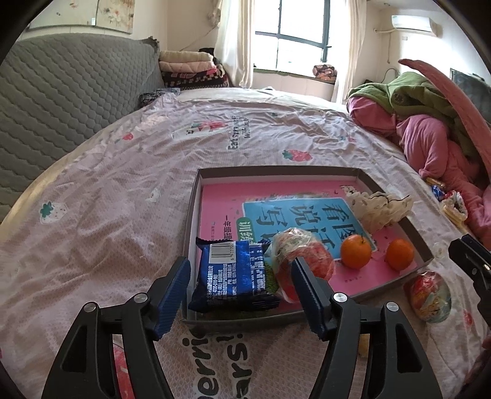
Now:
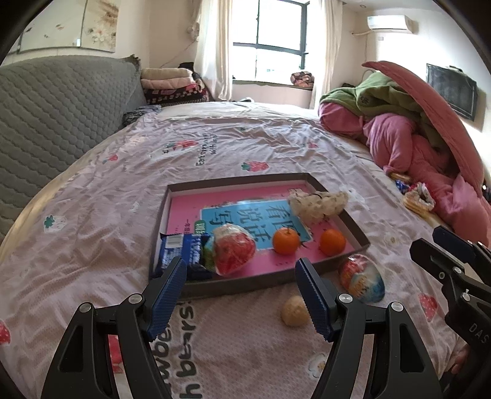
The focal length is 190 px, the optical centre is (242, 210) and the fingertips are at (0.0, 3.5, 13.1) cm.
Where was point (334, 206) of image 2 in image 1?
[402, 212]
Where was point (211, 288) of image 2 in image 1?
[279, 321]
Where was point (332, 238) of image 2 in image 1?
[402, 249]
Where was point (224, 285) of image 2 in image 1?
[296, 317]
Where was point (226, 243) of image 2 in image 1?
[303, 259]
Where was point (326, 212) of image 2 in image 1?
[394, 218]
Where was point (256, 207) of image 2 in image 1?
[310, 205]
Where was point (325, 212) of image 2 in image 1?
[394, 218]
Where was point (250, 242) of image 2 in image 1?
[329, 256]
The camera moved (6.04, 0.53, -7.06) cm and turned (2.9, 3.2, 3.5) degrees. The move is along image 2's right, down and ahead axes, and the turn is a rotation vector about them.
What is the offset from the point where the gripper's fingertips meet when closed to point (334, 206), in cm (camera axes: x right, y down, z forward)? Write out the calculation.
Match in image 1: (402, 212)
Lens distortion: too large to triangulate
Depth ≈ 27.1 cm
Right of the camera ≈ 14.2 cm
Down from the camera ≈ -0.6 cm
From the fingertips = (right, down, depth) - fingertips = (14.2, -0.6, 27.1) - (0.0, 3.5, 13.1) = (14.2, -4.1, 14.0) cm
Would closing now pinch that exact spot? no
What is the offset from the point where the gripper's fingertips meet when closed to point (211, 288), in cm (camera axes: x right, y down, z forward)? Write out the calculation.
Match in image 1: (279, 321)
Lens distortion: too large to triangulate
Depth ≈ 19.5 cm
Right of the camera ≈ -3.4 cm
Down from the camera ≈ 8.5 cm
From the fingertips = (right, down, depth) - fingertips = (-3.4, 8.5, 19.5) - (0.0, 3.5, 13.1) = (-3.4, 5.0, 6.4) cm
Would closing now pinch that exact spot? no
